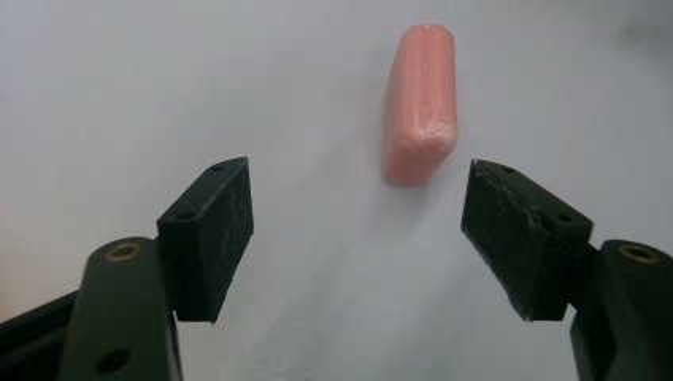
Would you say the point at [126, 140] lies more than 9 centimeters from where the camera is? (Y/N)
Y
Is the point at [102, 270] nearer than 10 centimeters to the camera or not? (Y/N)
Y
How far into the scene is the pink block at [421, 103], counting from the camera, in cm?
16.5 centimeters
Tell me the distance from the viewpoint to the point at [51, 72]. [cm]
22.6 centimeters
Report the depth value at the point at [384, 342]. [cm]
17.4 centimeters
